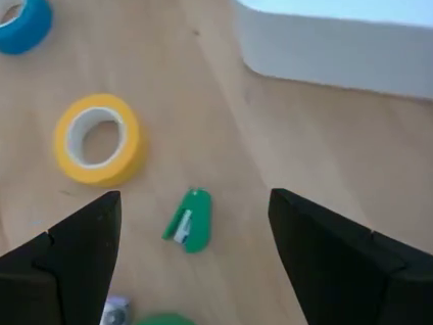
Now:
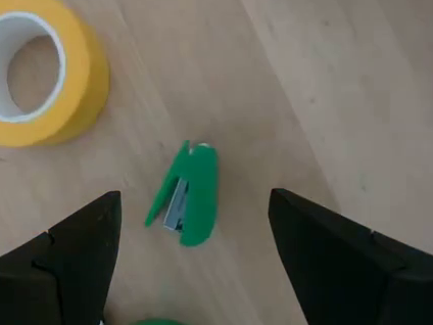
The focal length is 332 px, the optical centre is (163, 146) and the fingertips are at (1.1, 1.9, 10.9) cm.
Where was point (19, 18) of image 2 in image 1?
[100, 110]
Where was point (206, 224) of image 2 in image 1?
[203, 240]
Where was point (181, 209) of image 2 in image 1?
[186, 229]
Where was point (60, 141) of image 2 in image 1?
[113, 183]
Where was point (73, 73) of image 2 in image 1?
[128, 142]
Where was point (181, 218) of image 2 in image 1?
[186, 235]
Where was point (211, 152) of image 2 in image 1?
[208, 195]
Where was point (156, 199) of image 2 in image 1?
[170, 224]
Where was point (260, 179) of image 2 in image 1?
[239, 216]
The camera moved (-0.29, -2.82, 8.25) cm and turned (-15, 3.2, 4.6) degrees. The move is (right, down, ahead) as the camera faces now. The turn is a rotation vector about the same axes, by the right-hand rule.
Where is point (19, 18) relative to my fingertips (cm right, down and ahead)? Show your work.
Same point in image 1: (100, 110)
Lens distortion: small
Without the rotation = (100, 110) rotated by (15, -3.2, -4.6) degrees = (69, 23)
Shift in x = 69 − 19 = 50 px
Pixels from centre = 69 − 163 = -94 px
Depth = (focal length × move right − pixels from centre × move ahead) / shift = (332 × (-0.29) − (-94) × 8.25) / 50 = (-96.28 − (-775.5)) / 50 = 679.22 / 50 = 13.6 cm
Right of the camera = (x − centre x) × depth / focal length = (19 − 163) × 13.6 / 332 = -5.9 cm
Down from the camera = (y − centre y) × depth / focal length = (18 − 146) × 13.6 / 332 = -5.2 cm
From the fingertips = (right, down, depth) − fingertips = (-5.9, -5.2, 13.6) − (1.1, 1.9, 10.9) = (-7.0, -7.1, 2.7) cm
If I closed now, would that point be between the fingertips? no
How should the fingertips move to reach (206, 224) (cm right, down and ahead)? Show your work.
Same point in image 1: (203, 240)
Lens distortion: small
Without the rotation = (203, 240) rotated by (15, -3.2, -4.6) degrees = (187, 148)
Shift in y = 148 − 224 = -76 px
Pixels from centre = 148 − 146 = 2 px
Depth = (focal length × move down − pixels from centre × move ahead) / shift = (332 × (-2.82) − 2 × 8.25) / (-76) = (-936.24 − 16.5) / (-76) = -952.74 / (-76) = 12.5 cm
Right of the camera = (x − centre x) × depth / focal length = (206 − 163) × 12.5 / 332 = 1.6 cm
Down from the camera = (y − centre y) × depth / focal length = (224 − 146) × 12.5 / 332 = 2.9 cm
From the fingertips = (right, down, depth) − fingertips = (1.6, 2.9, 12.5) − (1.1, 1.9, 10.9) = (0.5, 1.0, 1.6) cm
If I closed now, would that point be between the fingertips? maybe
